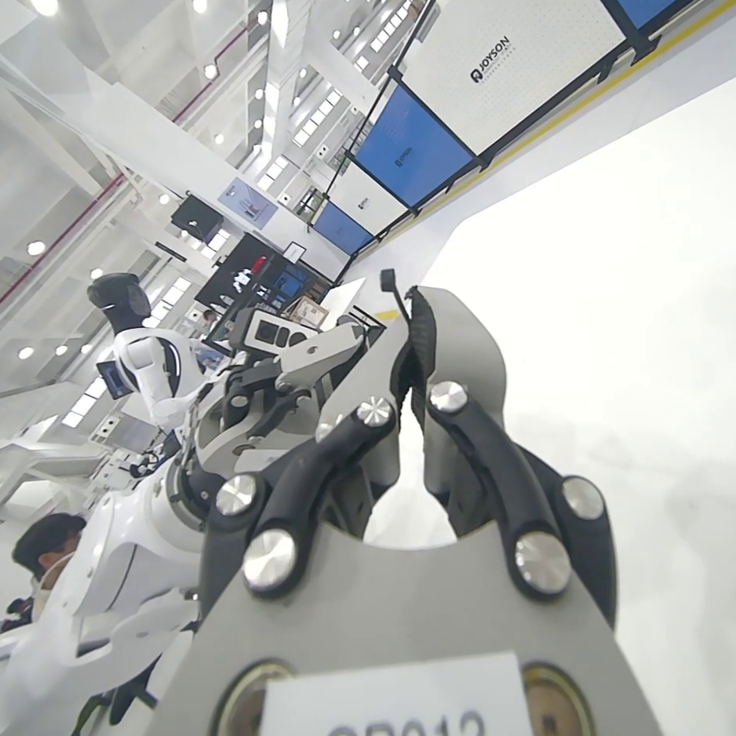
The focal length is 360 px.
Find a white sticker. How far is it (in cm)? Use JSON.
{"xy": [467, 704], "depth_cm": 4.5}
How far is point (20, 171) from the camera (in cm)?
392.8
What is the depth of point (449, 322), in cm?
10.4
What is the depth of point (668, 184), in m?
0.313
